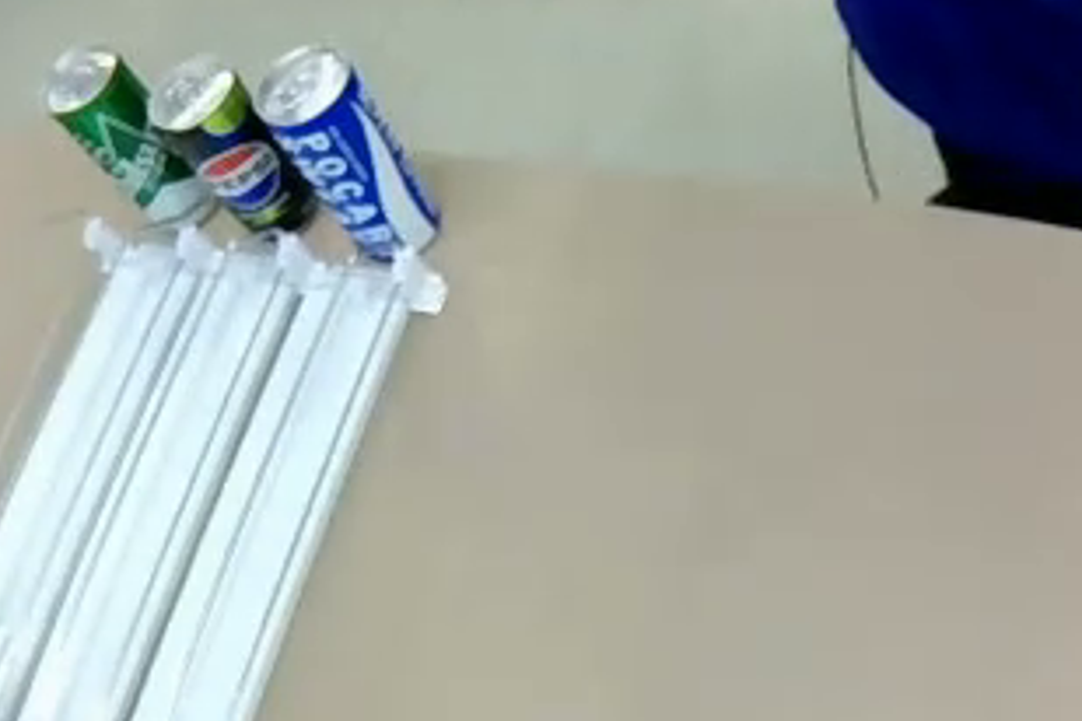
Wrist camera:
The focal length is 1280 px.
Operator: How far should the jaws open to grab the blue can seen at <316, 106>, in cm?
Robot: 4.7 cm
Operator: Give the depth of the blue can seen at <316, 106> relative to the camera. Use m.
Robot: 0.591 m
